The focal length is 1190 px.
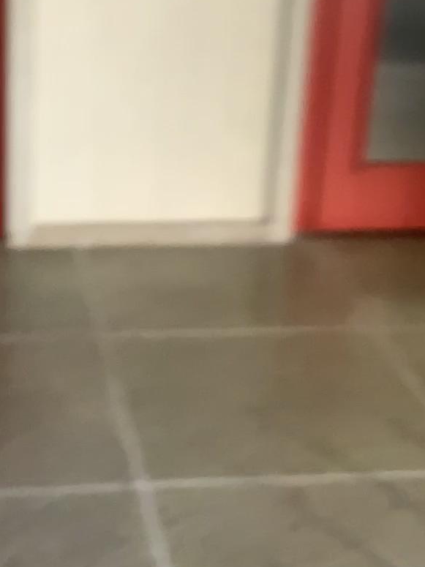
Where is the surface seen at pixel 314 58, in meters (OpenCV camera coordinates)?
(0.31, -0.69, 3.66)

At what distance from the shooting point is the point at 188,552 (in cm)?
230

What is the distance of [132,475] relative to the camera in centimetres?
253

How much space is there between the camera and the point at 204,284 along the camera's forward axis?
11.3ft

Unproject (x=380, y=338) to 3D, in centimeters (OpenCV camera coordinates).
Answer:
(44, 14, 320)

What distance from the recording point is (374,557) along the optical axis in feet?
7.65

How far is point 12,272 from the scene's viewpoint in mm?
3412

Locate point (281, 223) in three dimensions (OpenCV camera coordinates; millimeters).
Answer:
(217, -192, 3801)

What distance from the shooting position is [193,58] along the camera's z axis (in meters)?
3.51

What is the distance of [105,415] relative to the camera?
2.73 metres

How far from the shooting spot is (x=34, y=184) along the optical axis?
3.56 m

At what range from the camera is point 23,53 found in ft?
11.1
